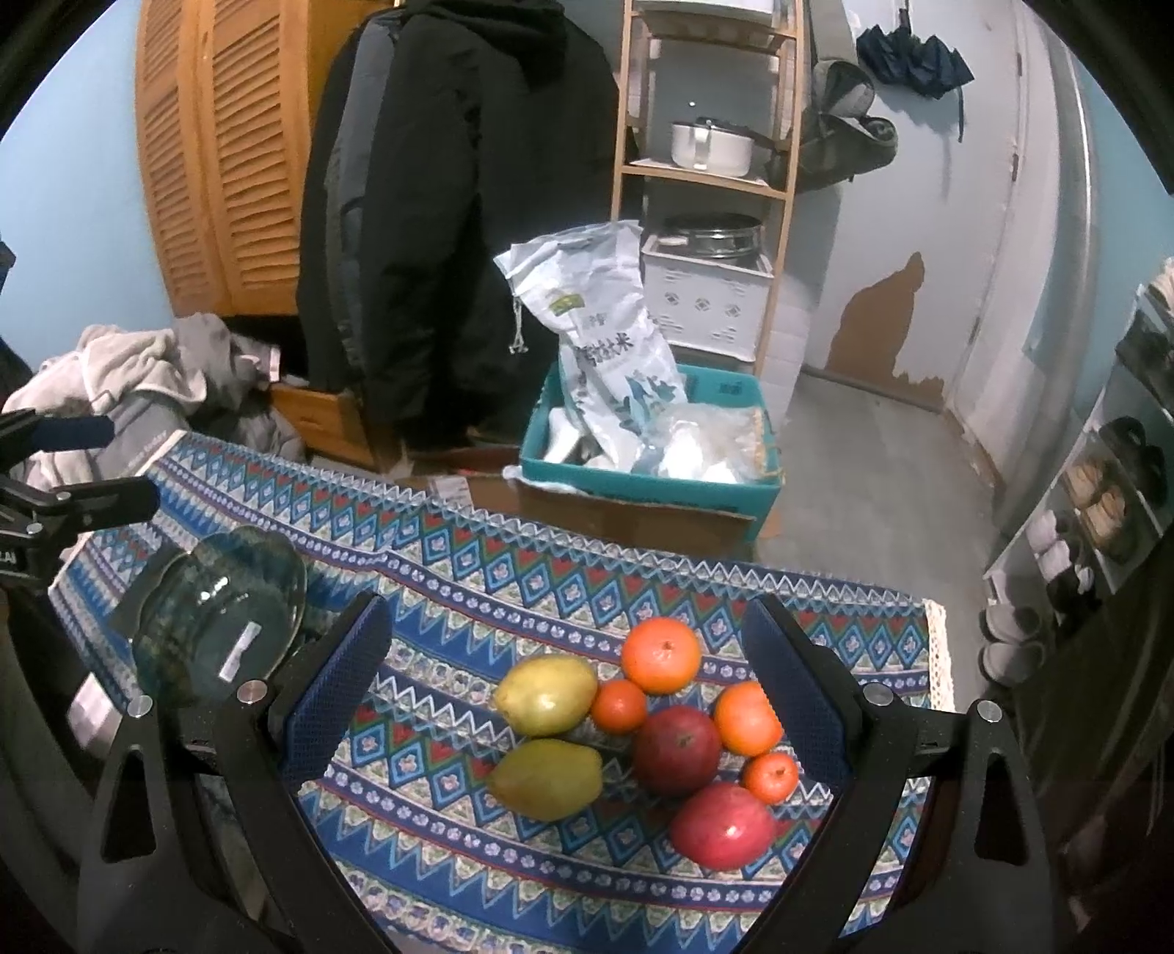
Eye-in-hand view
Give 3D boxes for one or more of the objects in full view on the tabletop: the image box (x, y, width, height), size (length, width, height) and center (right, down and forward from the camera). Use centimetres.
orange fruit: [590, 679, 57, 56], [4.0, 4.0, 2.7], [2.6, 18.3, 32.7] cm
orange fruit: [621, 617, 80, 78], [6.1, 5.8, 4.0], [6.1, 15.0, 34.9] cm

